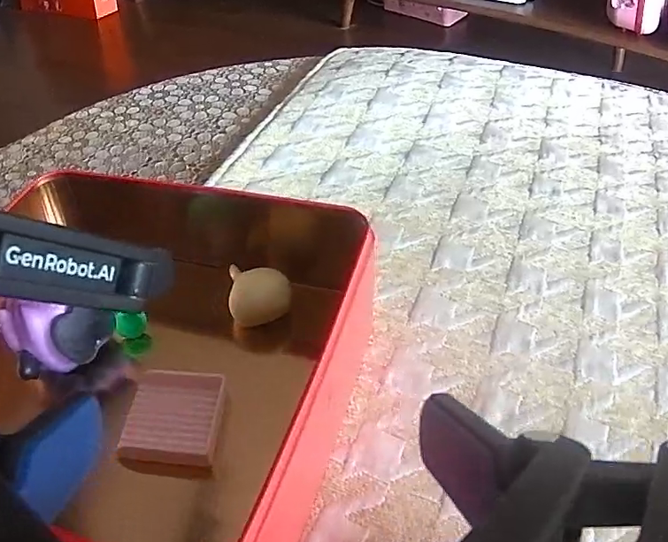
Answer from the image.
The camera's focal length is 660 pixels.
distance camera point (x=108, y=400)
28.7 centimeters.

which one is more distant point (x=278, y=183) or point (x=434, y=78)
Point (x=434, y=78).

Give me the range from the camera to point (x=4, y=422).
27.1 centimeters.

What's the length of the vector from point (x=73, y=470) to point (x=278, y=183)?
32.4 centimeters.

